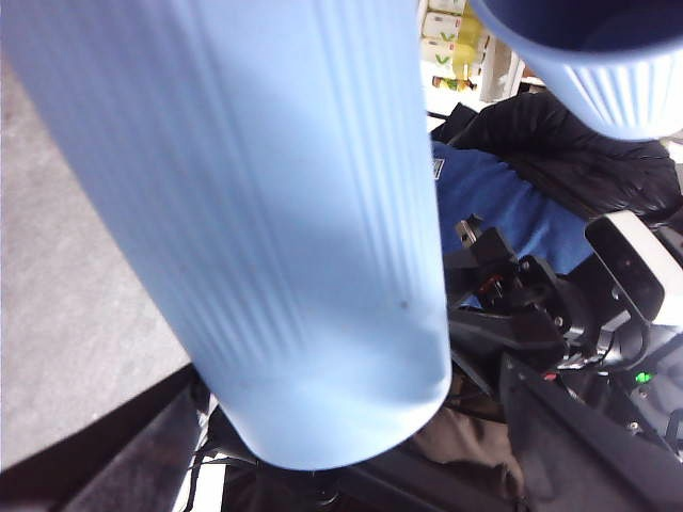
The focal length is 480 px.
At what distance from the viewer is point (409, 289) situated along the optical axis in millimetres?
95

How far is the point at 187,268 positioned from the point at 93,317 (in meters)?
0.23

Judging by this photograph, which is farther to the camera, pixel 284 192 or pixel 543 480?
pixel 543 480

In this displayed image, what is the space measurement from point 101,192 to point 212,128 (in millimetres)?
24

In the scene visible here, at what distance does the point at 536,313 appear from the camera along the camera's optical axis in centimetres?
25.1

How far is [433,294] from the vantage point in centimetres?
10.3

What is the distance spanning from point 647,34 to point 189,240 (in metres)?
0.17

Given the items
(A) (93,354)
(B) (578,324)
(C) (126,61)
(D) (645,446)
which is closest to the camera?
(C) (126,61)

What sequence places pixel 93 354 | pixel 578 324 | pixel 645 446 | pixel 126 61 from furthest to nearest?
1. pixel 93 354
2. pixel 578 324
3. pixel 645 446
4. pixel 126 61

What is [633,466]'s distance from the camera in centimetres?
7.8

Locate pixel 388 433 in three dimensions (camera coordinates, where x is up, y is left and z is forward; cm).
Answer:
(-4.1, -0.8, 11.2)

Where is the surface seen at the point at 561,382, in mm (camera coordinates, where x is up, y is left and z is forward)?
(-74, -120, 284)

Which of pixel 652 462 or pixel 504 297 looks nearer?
pixel 652 462

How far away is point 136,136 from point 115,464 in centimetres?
5.4

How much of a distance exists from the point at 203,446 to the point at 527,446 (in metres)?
0.43

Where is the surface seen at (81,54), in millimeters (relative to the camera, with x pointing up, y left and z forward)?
(25, 35, 62)

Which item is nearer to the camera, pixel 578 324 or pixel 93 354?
pixel 578 324

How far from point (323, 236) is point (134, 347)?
29.6cm

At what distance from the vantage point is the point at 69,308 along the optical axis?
0.26m

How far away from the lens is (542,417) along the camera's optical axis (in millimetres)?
99

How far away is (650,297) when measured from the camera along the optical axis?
0.24 m

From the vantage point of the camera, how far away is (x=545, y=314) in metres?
0.25

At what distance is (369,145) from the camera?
75mm
